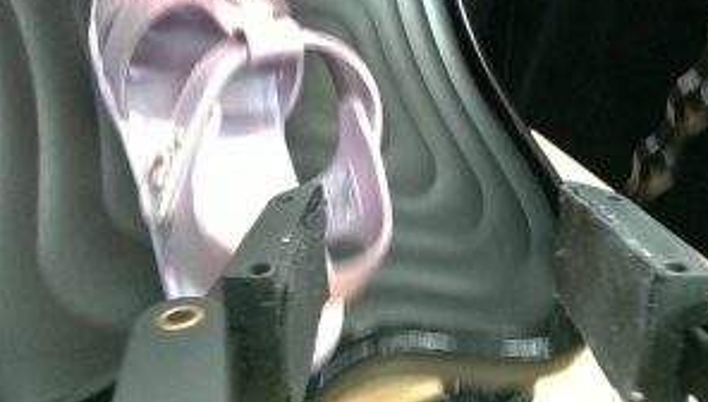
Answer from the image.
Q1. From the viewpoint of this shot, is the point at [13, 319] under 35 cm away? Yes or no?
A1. yes

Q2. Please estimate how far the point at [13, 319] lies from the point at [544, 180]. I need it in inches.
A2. 8.8 in

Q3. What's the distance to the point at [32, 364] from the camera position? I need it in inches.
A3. 6.4 in

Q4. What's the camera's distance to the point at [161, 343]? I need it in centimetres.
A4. 6.5 cm

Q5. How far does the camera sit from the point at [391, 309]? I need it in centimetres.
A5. 21.1 cm

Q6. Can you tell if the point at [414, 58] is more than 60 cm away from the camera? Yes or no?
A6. no

